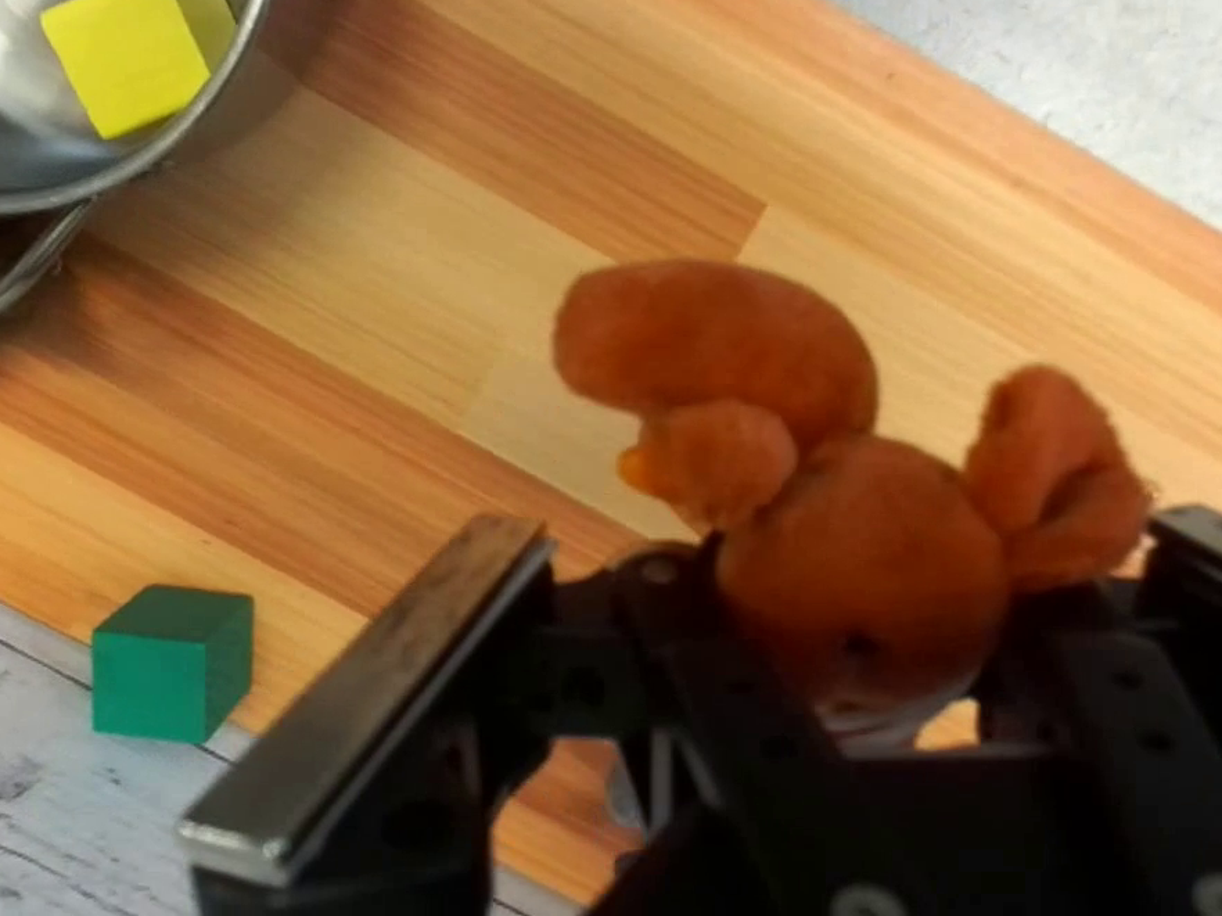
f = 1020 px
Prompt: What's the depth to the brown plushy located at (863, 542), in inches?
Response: It's about 4.9 inches away.

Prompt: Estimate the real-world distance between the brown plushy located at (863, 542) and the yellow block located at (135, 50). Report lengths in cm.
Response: That's roughly 20.2 centimeters.

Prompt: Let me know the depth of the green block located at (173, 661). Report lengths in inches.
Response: About 10.6 inches.

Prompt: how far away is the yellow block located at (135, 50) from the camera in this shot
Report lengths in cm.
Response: Approximately 22.9 centimeters.

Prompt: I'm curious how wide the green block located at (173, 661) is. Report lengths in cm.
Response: Probably around 4.2 centimeters.

